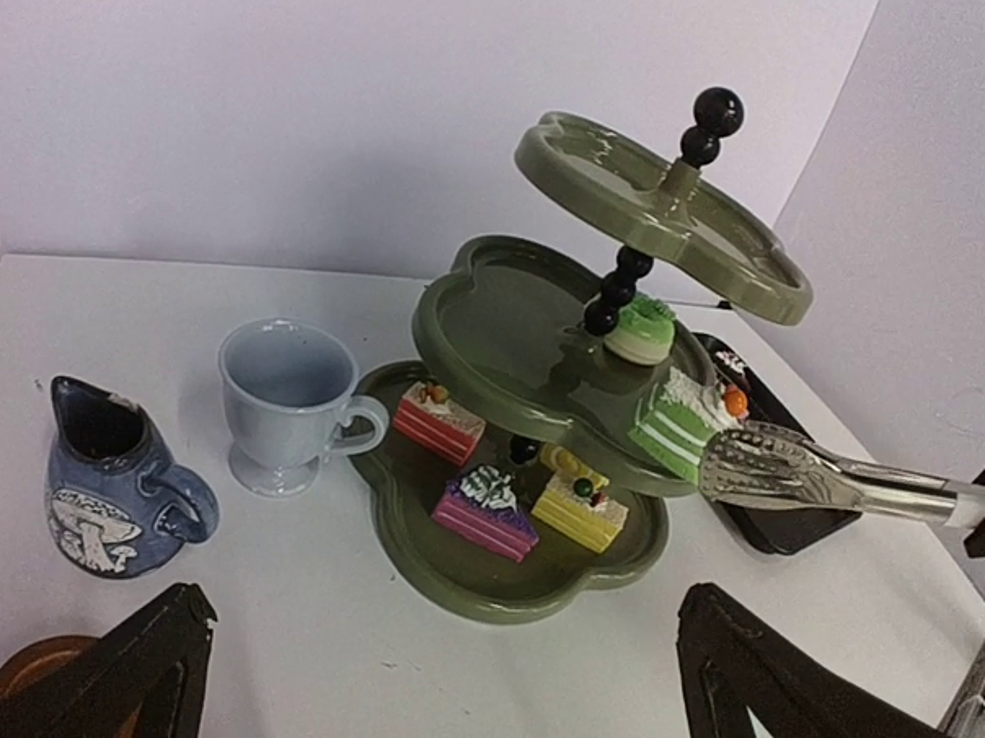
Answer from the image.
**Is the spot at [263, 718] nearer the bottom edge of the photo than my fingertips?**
Yes.

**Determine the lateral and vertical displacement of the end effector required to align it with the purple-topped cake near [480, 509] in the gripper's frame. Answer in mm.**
Move the gripper 23 millimetres to the right and 173 millimetres down.

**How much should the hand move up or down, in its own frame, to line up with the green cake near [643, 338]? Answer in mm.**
The up/down offset of the green cake near [643, 338] from the tool axis, in gripper coordinates, is 67 millimetres down.

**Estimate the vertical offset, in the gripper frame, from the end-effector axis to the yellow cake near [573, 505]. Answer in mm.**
The up/down move of the end effector in its own frame that lines it up with the yellow cake near [573, 505] is 189 millimetres down.

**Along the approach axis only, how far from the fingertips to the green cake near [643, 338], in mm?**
That'd be 266 millimetres.

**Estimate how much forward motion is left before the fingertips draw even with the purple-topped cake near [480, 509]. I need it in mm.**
Something like 219 millimetres.

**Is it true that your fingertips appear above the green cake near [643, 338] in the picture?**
No.

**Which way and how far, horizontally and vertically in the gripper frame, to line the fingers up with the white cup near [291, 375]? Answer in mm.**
The sideways and vertical offset from the gripper's axis to the white cup near [291, 375] is 104 millimetres to the left and 90 millimetres down.

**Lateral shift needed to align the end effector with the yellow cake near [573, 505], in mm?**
Probably 92 millimetres to the right.

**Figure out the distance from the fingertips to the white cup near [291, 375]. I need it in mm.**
About 290 millimetres from the white cup near [291, 375].

